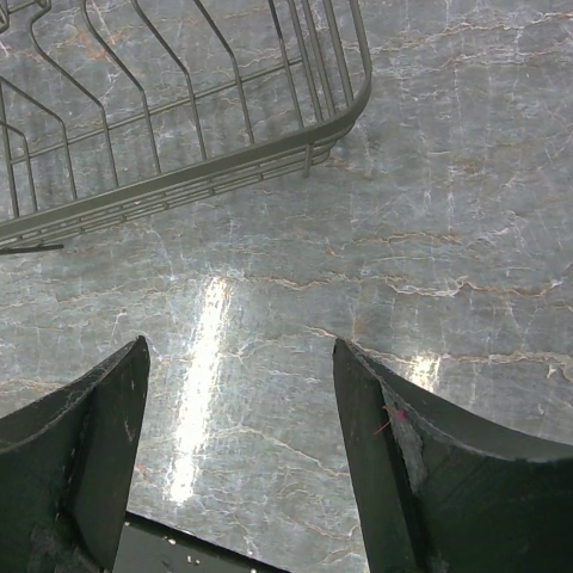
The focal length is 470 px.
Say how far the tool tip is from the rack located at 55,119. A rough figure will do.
27 centimeters
